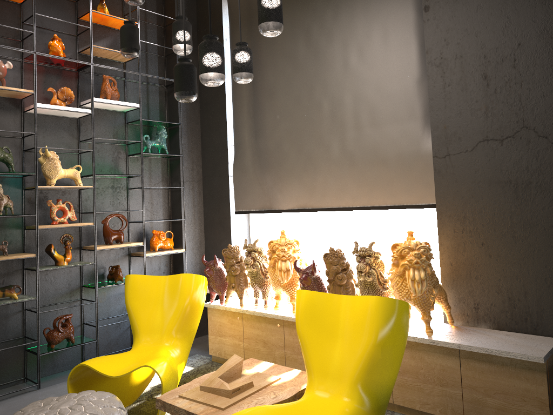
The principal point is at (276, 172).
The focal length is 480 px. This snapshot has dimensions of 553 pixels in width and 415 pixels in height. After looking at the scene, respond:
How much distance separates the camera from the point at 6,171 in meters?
4.01

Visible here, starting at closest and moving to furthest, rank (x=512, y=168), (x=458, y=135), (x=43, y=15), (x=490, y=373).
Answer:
(x=490, y=373)
(x=512, y=168)
(x=458, y=135)
(x=43, y=15)

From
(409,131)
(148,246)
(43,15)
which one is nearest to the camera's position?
(409,131)

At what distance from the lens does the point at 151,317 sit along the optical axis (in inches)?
142

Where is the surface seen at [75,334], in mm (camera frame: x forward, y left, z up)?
(4328, 1823, -1461)

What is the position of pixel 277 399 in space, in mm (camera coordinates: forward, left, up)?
(2640, -7, -1252)

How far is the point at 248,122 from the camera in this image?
4.88m

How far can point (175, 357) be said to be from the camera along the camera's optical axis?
11.2 feet

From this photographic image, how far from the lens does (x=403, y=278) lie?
295cm

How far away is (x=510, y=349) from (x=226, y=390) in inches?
62.2

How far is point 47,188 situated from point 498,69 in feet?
11.6

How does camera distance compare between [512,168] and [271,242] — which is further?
[271,242]

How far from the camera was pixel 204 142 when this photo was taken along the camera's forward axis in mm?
5317

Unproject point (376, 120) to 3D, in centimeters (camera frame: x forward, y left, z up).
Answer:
(389, -82, 42)

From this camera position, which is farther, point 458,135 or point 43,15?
point 43,15

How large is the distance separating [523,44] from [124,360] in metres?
3.31

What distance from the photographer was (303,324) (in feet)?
8.66

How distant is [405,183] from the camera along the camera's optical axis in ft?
12.2

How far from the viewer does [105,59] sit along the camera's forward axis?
4.76 metres

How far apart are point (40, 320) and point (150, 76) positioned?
248 cm

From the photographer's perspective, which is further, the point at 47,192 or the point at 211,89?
the point at 211,89

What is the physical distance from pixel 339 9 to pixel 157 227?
2844 mm

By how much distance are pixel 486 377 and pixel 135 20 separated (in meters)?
4.52
